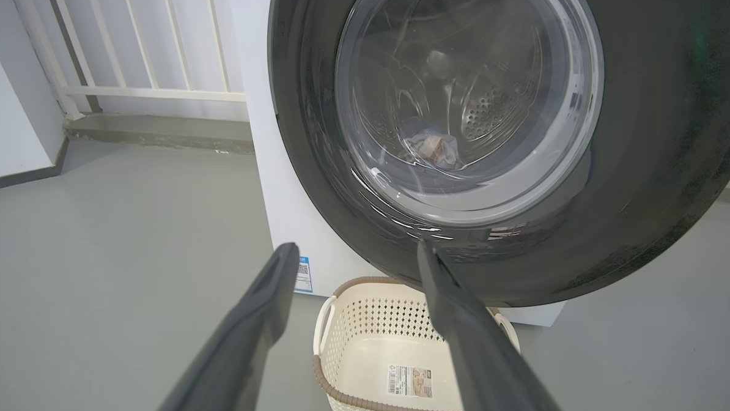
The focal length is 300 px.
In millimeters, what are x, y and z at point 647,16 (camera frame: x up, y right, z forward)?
(187, 281, 272)

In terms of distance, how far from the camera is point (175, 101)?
3.862 feet

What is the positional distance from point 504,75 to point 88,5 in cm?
137.7

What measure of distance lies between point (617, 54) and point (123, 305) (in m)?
0.926

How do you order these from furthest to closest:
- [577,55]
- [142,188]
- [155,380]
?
[142,188] → [155,380] → [577,55]

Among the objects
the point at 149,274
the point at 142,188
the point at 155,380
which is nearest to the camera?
the point at 155,380

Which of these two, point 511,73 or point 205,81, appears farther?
point 205,81

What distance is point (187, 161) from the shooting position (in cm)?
115.1

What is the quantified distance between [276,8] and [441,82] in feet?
0.756

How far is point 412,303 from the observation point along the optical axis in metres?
0.550

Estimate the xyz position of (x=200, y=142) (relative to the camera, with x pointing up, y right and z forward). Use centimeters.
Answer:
(24.9, -64.9, 116.2)

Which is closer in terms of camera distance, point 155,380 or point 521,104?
point 521,104

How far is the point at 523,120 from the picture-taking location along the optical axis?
0.403 metres

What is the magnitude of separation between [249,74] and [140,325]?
538 millimetres

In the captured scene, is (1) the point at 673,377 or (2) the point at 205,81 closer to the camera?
(1) the point at 673,377

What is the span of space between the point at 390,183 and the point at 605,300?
23.49 inches

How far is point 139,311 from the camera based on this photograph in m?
0.610

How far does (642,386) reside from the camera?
1.625 feet

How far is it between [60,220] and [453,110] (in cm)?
114.5

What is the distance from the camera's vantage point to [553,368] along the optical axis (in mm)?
526

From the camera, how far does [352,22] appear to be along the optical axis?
361 mm

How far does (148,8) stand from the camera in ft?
3.057

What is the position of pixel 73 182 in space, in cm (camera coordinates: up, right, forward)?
(8.4, -107.7, 105.6)
